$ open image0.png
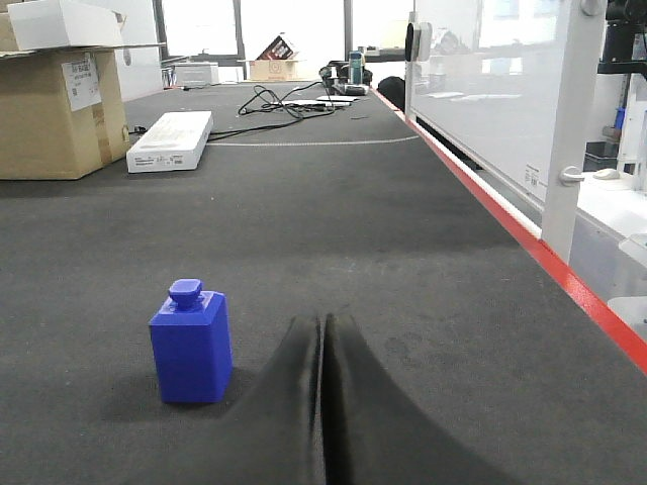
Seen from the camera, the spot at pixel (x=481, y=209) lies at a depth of 77.3 cm.
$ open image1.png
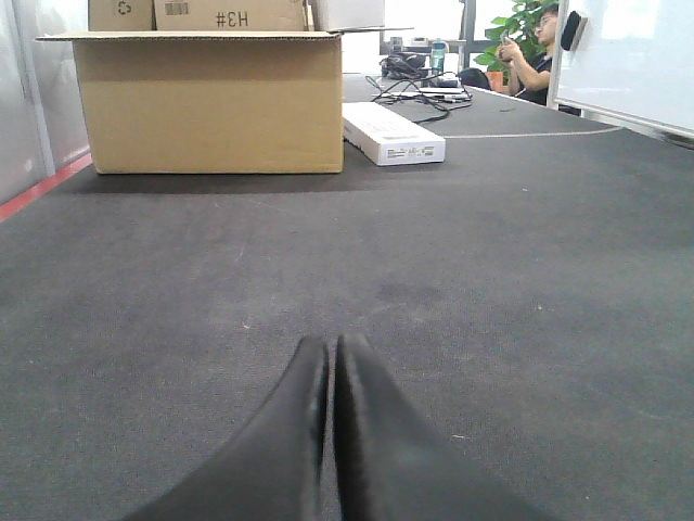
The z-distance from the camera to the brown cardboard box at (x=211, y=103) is 92.4 cm.
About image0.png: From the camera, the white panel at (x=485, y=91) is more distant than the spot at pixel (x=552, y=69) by 30.0 cm.
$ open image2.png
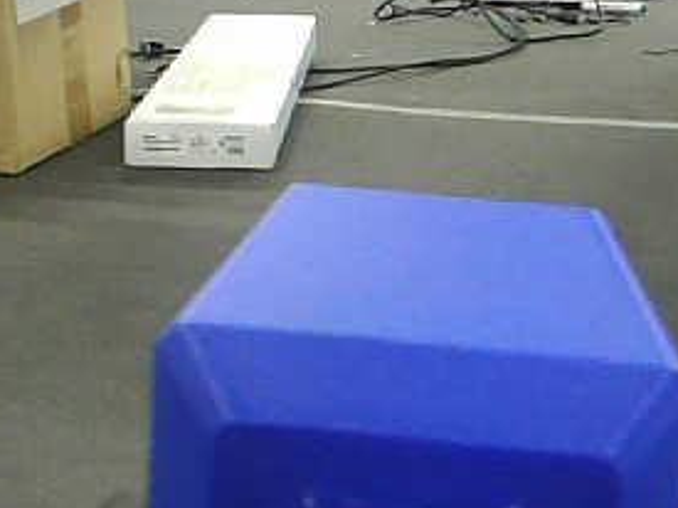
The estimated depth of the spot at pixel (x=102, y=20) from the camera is 124.8 cm.
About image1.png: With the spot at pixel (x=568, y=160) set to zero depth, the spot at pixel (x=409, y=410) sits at -98.4 cm.
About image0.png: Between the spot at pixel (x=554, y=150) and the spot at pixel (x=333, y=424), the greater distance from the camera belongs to the spot at pixel (x=554, y=150).
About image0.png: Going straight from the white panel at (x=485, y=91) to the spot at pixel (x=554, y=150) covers 36.6 cm.
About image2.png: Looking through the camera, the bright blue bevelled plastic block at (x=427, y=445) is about 9.2 cm away.
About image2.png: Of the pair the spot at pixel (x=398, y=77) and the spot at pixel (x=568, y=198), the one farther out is the spot at pixel (x=398, y=77).
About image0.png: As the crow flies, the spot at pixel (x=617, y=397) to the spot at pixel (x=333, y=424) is 36.4 cm.
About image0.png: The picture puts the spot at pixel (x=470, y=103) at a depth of 104.3 cm.
